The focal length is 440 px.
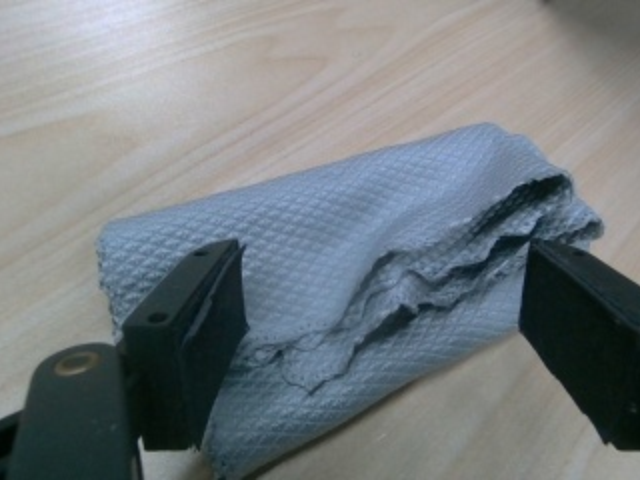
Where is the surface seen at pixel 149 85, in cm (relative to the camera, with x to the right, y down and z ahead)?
(-6.0, -5.5, 15.6)

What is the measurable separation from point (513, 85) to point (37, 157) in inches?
7.22

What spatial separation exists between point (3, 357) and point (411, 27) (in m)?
0.19

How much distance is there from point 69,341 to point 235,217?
0.05 meters

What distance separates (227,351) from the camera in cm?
8.1

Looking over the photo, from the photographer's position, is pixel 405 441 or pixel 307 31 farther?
pixel 307 31

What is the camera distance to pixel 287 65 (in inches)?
6.75

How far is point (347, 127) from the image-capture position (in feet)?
0.52

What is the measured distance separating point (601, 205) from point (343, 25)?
13.0cm

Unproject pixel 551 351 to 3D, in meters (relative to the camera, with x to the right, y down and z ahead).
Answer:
(0.046, 0.022, 0.083)

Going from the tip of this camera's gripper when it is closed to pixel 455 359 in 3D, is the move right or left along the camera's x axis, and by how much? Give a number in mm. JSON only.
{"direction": "right", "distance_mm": 22}

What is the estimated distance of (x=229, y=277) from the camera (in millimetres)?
84

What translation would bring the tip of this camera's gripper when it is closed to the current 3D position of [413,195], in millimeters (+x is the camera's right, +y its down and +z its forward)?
(13, -21, 16)

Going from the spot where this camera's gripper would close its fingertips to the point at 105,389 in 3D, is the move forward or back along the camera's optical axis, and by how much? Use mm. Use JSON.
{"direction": "back", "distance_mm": 54}

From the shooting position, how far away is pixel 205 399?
2.79 inches

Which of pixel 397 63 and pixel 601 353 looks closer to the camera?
pixel 601 353

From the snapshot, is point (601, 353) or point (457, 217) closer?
point (601, 353)

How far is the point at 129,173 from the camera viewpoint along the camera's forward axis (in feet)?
0.45

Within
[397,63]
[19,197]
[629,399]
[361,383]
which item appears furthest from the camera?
[397,63]

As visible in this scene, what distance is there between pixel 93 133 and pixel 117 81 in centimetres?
2.5

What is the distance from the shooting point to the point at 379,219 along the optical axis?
127 millimetres

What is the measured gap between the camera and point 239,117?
0.15 m

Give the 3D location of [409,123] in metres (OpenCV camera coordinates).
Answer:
(0.035, -0.045, 0.166)

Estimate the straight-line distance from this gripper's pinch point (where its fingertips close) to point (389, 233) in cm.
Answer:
1.3

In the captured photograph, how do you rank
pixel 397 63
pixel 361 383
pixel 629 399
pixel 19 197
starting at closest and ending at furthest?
1. pixel 629 399
2. pixel 361 383
3. pixel 19 197
4. pixel 397 63

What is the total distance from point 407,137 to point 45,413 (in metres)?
0.14

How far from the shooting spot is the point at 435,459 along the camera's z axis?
0.11m
